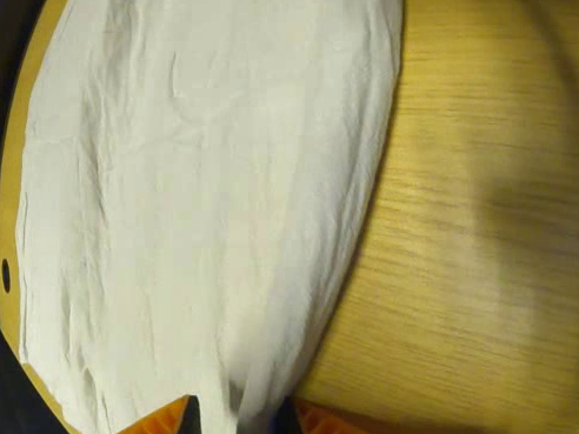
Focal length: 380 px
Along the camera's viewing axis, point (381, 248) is 11 centimeters out.
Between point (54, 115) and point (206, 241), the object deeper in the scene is point (54, 115).
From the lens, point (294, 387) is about 13 centimeters away.
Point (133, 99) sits 20 centimeters from the camera.
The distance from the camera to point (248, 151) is 15 centimeters.
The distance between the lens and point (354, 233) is 12 centimeters.
